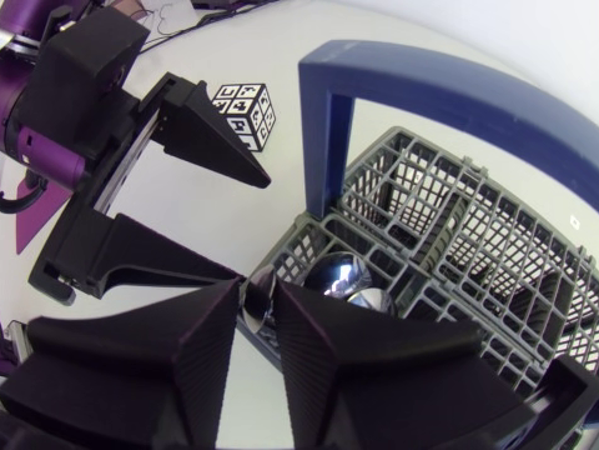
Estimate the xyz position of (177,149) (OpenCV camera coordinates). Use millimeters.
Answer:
(-80, -50, 172)

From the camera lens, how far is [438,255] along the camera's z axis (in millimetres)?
120

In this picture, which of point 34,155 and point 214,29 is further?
point 214,29

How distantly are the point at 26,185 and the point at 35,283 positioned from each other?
1.897 ft

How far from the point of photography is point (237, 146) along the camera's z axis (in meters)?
0.17

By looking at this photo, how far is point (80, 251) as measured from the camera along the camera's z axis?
0.280ft

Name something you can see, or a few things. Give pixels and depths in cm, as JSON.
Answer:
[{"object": "metal spoon", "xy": [346, 281], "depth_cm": 11.4}]

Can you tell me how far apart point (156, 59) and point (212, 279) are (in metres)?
0.66

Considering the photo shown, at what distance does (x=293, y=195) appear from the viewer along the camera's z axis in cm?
29.4

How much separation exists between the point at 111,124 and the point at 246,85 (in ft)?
0.77

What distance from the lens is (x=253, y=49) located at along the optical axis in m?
0.46

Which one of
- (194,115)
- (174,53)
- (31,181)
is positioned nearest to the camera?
(194,115)

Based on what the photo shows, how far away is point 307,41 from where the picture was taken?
0.45 meters

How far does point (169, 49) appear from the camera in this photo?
21.77 inches

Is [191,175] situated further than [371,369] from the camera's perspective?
Yes

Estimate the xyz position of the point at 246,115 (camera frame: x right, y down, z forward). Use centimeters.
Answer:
(-5.4, -11.5, 28.1)

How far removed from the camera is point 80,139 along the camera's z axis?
91 mm

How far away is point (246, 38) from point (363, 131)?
0.38m
